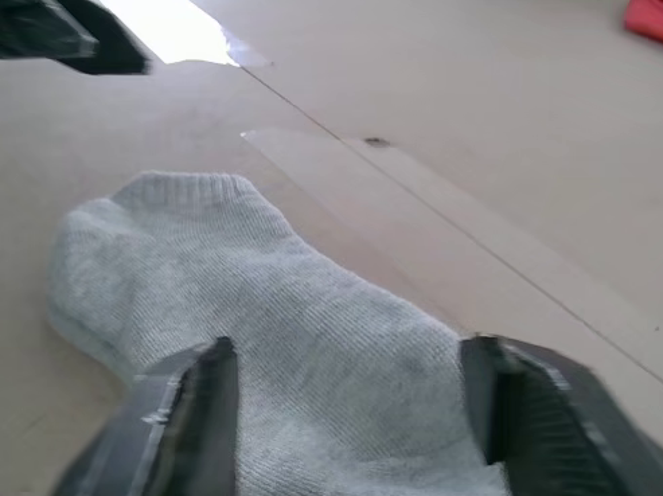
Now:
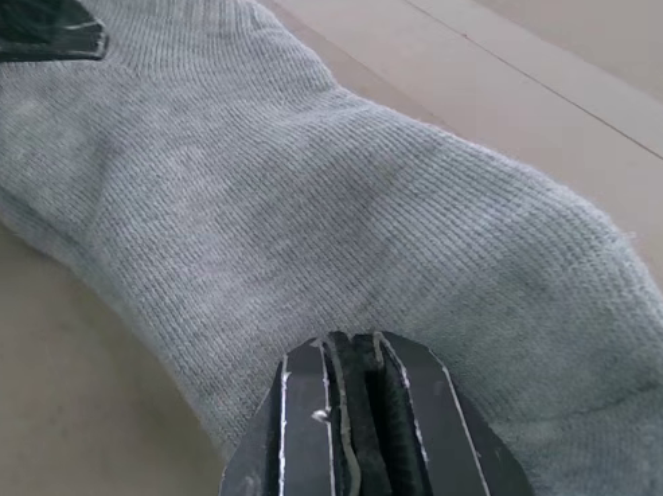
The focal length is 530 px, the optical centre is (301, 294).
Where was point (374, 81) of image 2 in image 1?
[336, 224]
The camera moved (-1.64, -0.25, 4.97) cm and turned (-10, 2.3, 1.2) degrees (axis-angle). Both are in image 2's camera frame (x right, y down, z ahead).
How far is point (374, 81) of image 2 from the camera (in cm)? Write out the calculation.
Same point in image 1: (336, 224)
Lens distortion: small
Corrected for the turn = (336, 224) rotated by (10, -2.3, -1.2) degrees = (313, 126)
Shift in x = 313 - 374 = -61 px
Pixels from centre = 313 - 301 = 12 px
Depth = (focal length · move right - pixels from centre · move ahead) / shift = (530 · (-1.64) - 12 · 4.97) / (-61) = (-869.2 - 59.64) / (-61) = -928.84 / (-61) = 15.2 cm
